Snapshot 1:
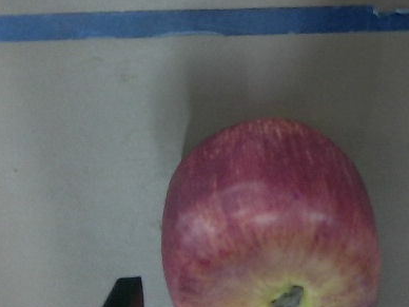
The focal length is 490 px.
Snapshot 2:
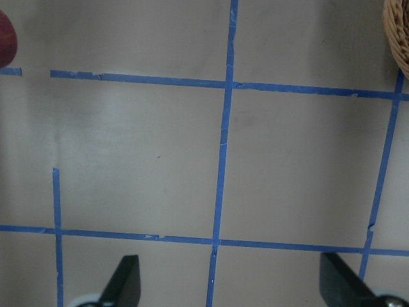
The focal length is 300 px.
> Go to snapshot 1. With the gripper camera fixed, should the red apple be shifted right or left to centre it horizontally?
left
